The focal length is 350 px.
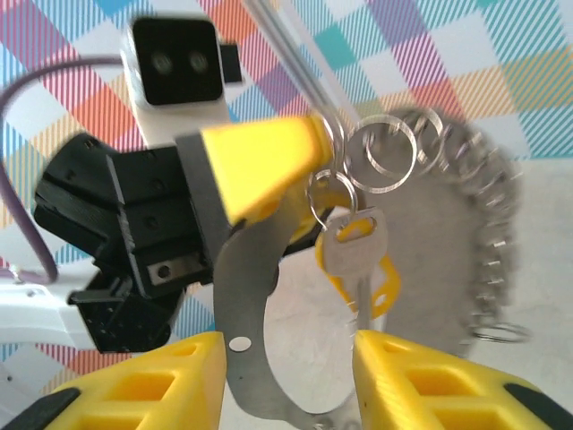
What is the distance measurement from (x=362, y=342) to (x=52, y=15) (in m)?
0.793

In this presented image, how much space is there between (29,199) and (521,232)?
809 millimetres

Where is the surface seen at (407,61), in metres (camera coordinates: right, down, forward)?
(0.231, -0.285, 0.643)

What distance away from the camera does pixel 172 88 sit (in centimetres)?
16.8

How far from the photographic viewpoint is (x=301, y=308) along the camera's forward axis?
25.52 inches

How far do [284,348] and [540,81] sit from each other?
57.0cm

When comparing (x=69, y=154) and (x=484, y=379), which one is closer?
(x=484, y=379)

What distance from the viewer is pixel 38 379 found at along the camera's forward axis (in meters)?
0.666

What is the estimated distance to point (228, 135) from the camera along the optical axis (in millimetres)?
114

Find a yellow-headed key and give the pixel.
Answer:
(355, 255)

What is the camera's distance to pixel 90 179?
8.34 inches

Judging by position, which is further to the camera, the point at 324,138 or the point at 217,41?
the point at 217,41

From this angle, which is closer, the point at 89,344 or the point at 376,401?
the point at 376,401

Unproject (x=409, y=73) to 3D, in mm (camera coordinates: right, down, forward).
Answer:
(240, -269, 658)

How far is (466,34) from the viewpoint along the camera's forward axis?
534 mm

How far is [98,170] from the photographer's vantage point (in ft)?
0.704

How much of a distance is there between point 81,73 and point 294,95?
46.0 cm

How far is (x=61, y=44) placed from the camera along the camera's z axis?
0.634 metres
